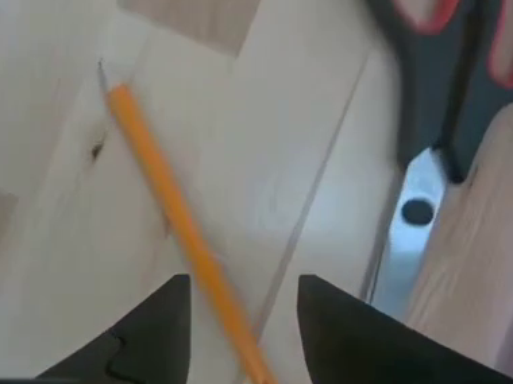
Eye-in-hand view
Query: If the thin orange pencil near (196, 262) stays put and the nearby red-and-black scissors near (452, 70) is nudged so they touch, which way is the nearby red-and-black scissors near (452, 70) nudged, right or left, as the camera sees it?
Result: left
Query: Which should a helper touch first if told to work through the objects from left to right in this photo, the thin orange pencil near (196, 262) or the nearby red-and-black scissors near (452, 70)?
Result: the thin orange pencil
